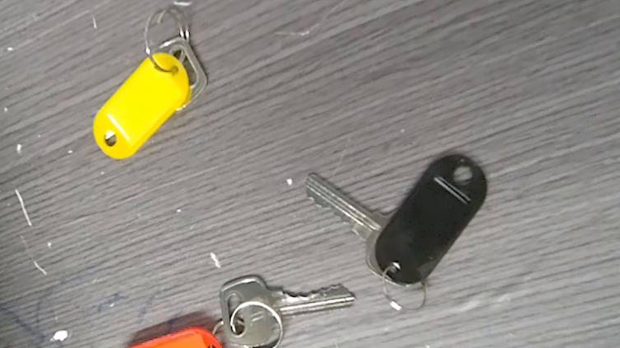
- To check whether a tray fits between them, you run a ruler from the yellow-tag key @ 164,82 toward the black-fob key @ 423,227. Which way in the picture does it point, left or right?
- right
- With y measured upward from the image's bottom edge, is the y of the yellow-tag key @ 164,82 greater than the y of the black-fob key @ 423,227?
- yes
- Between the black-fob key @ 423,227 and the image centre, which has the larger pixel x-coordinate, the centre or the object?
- the object
